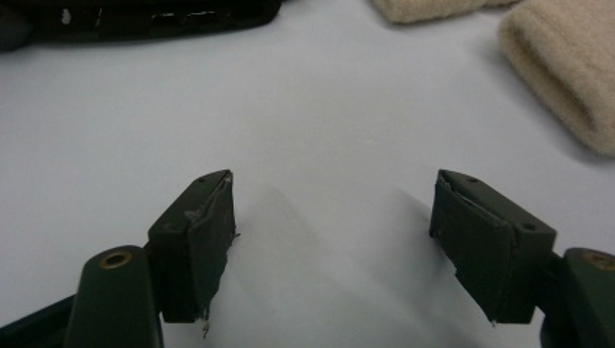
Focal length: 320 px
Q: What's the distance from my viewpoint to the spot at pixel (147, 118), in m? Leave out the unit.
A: 0.136
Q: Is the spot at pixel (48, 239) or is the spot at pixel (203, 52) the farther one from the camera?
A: spot at pixel (203, 52)
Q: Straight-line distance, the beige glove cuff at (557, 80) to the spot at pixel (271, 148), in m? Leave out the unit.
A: 0.118
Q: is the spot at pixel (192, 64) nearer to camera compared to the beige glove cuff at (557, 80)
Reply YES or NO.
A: NO
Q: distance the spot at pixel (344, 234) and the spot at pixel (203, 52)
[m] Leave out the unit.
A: 0.112
